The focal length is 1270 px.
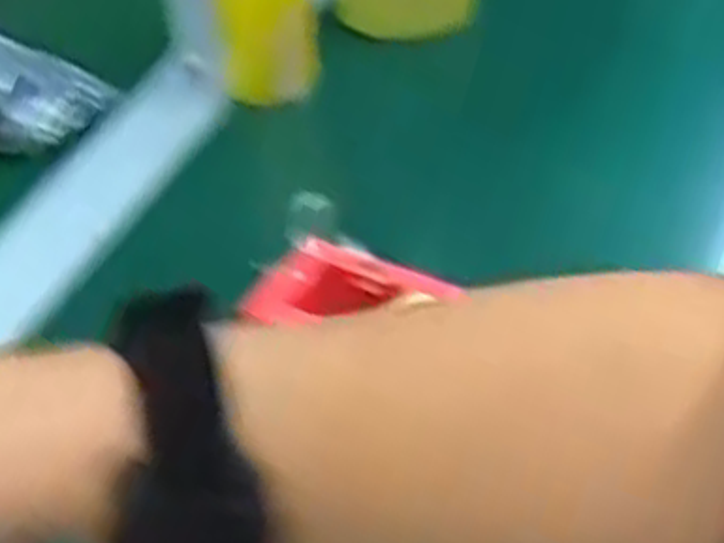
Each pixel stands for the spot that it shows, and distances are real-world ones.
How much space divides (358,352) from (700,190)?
3.594 ft

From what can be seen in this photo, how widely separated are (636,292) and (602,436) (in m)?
0.038

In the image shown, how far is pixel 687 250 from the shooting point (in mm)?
1374

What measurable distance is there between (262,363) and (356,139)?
3.697 ft

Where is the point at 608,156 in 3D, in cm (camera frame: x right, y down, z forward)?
(25.2, -11.7, 129.6)

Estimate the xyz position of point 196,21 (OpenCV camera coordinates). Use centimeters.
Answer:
(-9.3, -14.0, 71.6)

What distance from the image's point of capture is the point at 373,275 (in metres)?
0.458

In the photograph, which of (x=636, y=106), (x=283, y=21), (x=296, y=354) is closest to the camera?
(x=296, y=354)

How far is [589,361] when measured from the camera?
295mm

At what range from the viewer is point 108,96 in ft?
2.333

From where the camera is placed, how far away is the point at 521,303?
0.293 meters

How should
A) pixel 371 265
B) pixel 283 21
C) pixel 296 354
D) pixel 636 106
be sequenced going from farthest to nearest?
pixel 636 106 > pixel 283 21 > pixel 371 265 > pixel 296 354

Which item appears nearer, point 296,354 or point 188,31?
point 296,354

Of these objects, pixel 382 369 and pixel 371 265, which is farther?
pixel 371 265

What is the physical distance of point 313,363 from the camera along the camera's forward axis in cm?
28.1

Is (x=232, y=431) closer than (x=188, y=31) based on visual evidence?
Yes

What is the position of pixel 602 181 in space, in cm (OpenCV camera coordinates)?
(25.1, -9.4, 132.1)

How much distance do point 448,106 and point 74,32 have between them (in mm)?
569

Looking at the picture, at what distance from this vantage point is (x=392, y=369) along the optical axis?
0.931 ft

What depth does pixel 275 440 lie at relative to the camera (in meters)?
0.287

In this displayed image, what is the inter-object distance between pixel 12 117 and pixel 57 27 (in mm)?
228

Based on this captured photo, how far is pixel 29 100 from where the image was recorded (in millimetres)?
685

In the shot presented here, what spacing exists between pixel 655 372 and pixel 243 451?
99 mm
